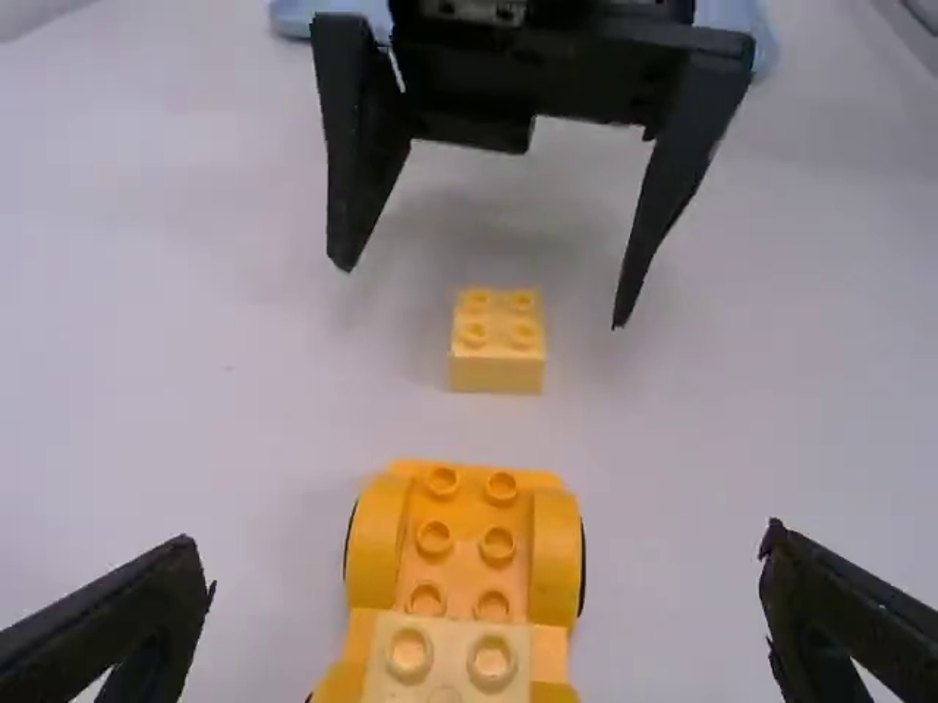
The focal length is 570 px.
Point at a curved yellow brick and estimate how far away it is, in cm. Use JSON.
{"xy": [375, 538], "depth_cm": 13.7}
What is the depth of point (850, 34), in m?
0.470
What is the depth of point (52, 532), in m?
0.168
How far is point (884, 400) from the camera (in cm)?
20.9
